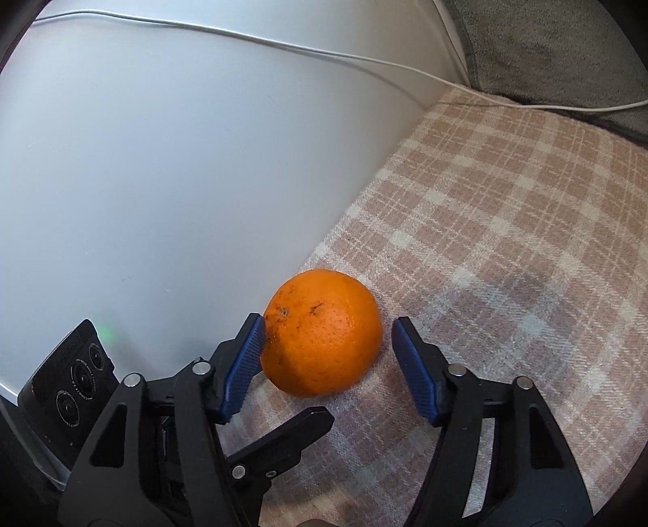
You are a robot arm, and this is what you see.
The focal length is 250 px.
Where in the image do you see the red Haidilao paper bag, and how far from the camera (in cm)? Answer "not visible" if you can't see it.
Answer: not visible
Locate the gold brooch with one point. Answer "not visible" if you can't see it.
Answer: not visible
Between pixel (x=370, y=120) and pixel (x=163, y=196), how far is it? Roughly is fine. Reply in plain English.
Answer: That's roughly 16 centimetres.
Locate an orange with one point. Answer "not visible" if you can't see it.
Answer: (x=324, y=337)
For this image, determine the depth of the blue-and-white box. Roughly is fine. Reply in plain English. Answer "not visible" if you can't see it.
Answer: not visible
